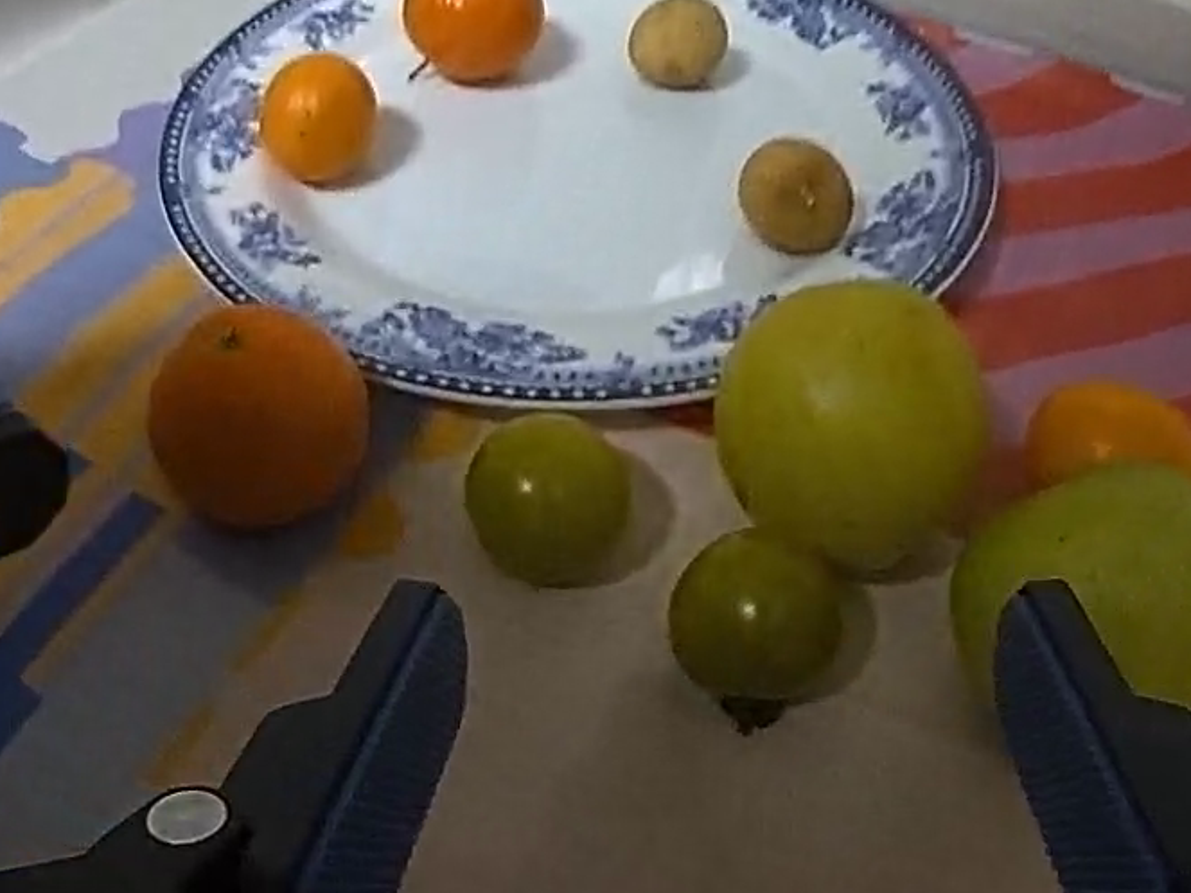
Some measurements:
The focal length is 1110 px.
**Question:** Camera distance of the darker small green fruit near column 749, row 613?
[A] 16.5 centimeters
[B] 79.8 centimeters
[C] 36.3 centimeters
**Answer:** [A]

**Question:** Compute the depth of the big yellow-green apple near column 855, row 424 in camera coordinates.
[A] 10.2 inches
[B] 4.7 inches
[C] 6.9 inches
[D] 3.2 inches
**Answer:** [C]

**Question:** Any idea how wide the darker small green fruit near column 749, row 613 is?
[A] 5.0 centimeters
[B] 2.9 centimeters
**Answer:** [B]

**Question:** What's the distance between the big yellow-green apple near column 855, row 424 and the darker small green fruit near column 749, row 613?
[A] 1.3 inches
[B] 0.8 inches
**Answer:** [A]

